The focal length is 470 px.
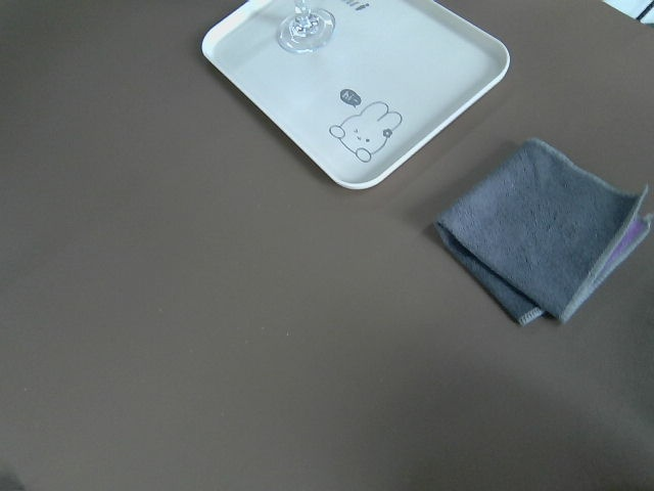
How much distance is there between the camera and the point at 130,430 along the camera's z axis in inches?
15.66

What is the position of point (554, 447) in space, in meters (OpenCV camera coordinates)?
(0.158, 0.142, 0.330)

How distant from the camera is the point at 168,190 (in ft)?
1.636

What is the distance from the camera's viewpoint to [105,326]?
445 mm

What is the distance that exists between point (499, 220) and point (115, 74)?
1.627 ft

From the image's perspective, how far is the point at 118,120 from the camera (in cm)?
56.0

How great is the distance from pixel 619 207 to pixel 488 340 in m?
0.154

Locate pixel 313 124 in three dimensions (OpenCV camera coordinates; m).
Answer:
(-0.016, -0.125, 0.495)

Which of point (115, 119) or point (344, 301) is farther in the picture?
point (115, 119)

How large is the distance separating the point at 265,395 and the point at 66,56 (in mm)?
537

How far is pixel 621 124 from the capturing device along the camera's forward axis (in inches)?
16.67

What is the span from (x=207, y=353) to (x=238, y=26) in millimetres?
401

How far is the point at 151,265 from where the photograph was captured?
0.463m

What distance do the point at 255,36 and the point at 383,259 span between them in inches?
13.14

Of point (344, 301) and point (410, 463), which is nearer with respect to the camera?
point (410, 463)

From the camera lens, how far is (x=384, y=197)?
44.2 cm

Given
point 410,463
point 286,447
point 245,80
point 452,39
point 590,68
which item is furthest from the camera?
point 245,80

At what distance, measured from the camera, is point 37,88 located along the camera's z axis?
61.5 centimetres

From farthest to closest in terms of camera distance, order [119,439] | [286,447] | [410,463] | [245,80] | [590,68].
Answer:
[245,80], [590,68], [119,439], [286,447], [410,463]

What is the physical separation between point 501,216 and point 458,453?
19.0 centimetres

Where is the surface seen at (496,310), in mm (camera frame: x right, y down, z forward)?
(134, 53, 378)

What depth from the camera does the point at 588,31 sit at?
1.554 feet

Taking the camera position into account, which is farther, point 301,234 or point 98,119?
point 98,119
